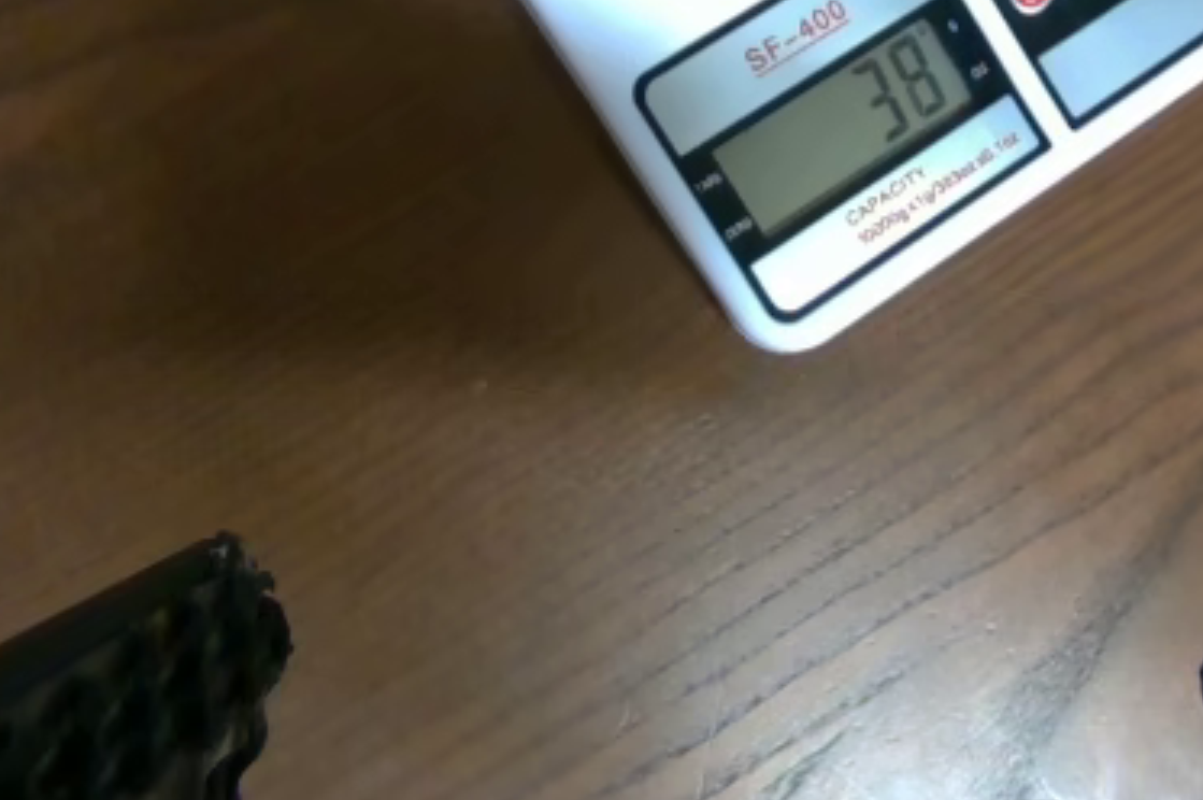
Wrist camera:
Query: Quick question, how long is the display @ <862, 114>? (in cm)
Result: 5.1
